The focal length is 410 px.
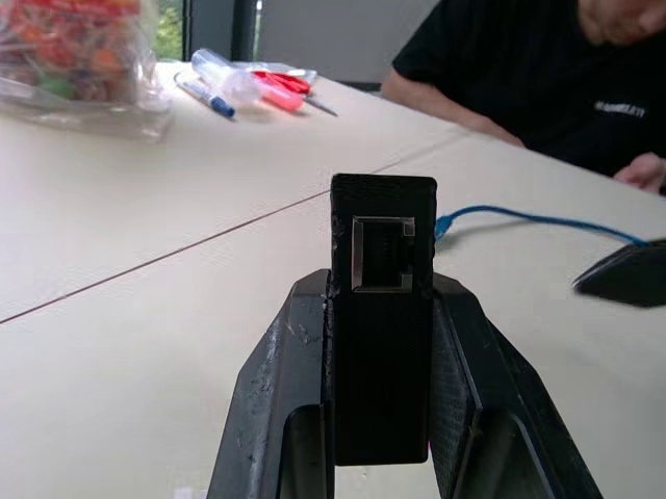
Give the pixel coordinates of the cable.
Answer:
(520, 215)

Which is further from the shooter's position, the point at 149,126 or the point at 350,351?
the point at 149,126

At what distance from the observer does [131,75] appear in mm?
339

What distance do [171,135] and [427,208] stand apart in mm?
295

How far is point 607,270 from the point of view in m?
0.162

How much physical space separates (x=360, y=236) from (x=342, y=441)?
3.9cm

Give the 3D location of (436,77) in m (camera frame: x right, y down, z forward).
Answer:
(0.195, -0.330, 0.769)

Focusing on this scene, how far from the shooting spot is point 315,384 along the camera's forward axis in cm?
6.1

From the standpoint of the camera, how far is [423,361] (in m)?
0.078

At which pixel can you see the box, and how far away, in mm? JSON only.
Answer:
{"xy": [382, 313], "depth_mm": 77}

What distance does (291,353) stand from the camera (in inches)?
2.57

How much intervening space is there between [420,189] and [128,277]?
0.520 feet

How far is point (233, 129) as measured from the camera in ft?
1.237

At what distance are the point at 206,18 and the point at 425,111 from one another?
0.423 metres

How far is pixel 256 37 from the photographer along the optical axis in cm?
78.3

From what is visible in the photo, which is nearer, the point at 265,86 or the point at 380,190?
the point at 380,190

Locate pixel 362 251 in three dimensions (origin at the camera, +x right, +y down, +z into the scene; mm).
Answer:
(6, 0, 77)

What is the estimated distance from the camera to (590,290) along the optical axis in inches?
6.51

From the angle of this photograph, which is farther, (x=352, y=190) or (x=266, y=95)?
(x=266, y=95)
